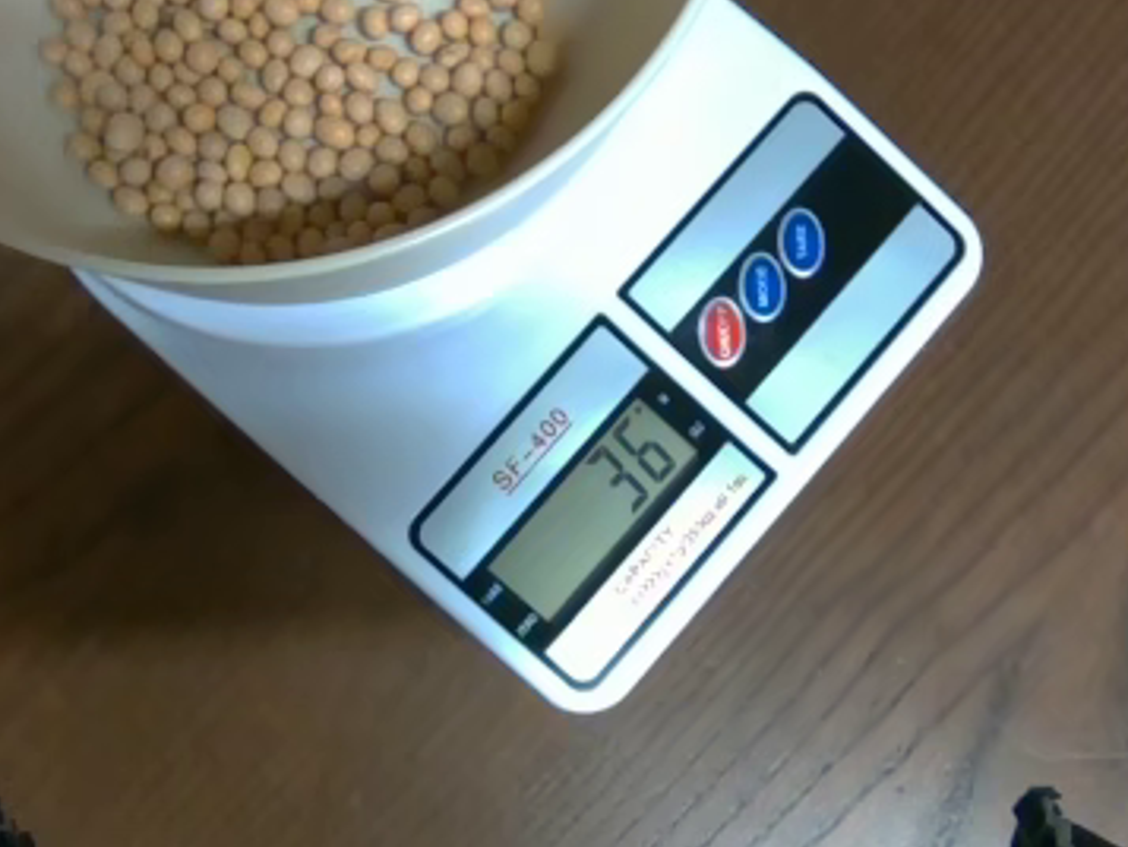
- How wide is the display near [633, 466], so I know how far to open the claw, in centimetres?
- 1.9 centimeters
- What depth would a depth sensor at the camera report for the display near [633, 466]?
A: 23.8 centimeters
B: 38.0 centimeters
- A
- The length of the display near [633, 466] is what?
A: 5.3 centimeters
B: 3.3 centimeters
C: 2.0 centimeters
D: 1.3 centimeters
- A
